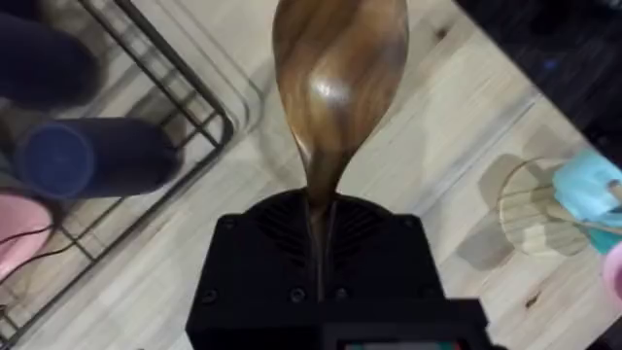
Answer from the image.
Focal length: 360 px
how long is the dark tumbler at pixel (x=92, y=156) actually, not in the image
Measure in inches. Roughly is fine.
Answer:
5 in
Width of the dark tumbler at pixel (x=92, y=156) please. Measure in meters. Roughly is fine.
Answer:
0.06 m
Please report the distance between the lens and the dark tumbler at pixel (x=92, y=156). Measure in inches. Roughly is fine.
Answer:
9 in
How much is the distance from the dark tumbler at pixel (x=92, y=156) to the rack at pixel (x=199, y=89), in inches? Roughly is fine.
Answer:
3 in
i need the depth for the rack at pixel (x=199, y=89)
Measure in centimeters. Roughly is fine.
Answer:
26 cm
